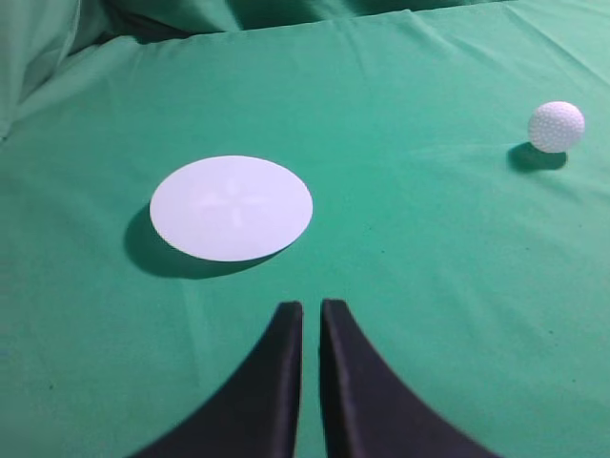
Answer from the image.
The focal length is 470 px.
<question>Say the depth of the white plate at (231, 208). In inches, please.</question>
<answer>The range from the camera to the white plate at (231, 208) is 13.7 in.</answer>
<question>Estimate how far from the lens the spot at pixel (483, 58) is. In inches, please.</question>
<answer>Along the camera's viewing axis, the spot at pixel (483, 58) is 20.7 in out.</answer>
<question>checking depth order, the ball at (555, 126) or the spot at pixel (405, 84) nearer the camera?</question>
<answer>Of the spot at pixel (405, 84) and the ball at (555, 126), the one nearer the lens is the ball at (555, 126).</answer>
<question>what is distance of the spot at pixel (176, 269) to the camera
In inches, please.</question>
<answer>From the lens, the spot at pixel (176, 269) is about 12.3 in away.</answer>
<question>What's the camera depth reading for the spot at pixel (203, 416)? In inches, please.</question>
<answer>The spot at pixel (203, 416) has a depth from the camera of 2.8 in.</answer>
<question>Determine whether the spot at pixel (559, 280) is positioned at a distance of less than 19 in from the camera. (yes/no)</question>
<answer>yes</answer>
